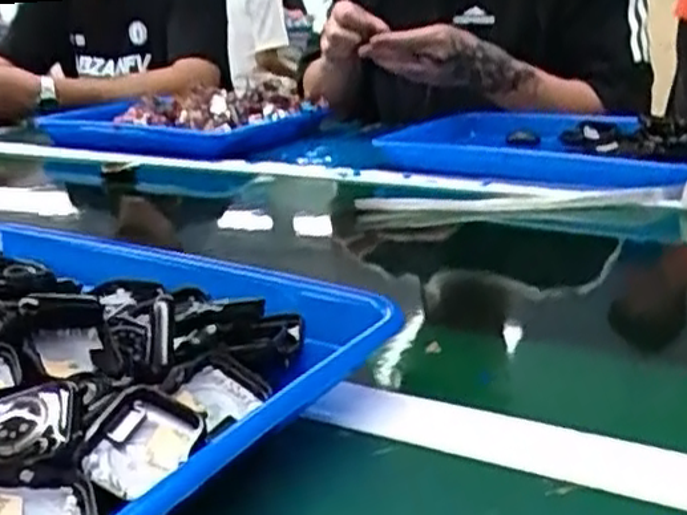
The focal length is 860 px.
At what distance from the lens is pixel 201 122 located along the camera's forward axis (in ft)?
4.38

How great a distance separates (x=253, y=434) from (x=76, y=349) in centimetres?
12.3

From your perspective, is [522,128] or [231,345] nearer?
[231,345]

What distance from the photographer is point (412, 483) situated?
0.35m

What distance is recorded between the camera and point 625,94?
1215mm

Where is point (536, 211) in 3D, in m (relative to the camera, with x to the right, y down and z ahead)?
(0.170, -0.041, 0.765)

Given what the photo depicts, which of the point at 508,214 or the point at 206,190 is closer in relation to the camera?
the point at 508,214

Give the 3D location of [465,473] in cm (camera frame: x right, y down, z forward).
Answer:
(4.9, 8.7, 34.8)

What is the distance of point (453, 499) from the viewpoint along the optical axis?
0.34 meters

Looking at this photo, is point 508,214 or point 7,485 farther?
point 508,214

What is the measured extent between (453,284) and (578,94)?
579 mm

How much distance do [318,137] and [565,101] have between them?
385mm

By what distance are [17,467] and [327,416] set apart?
0.16m

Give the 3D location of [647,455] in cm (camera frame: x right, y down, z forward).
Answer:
(12.5, 8.2, 35.8)

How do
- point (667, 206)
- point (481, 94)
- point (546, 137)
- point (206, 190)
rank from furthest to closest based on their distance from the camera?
point (206, 190) → point (481, 94) → point (546, 137) → point (667, 206)

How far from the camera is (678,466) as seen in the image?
35.1 cm

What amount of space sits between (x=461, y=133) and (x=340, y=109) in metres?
0.34

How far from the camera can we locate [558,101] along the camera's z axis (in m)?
1.16

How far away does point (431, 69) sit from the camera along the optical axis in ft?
3.48

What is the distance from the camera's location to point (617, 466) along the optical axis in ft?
1.20

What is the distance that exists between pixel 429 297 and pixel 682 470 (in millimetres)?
1370

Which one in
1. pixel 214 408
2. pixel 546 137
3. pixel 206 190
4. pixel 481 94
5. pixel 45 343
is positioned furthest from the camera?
pixel 206 190

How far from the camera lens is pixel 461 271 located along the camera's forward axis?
164.5 cm
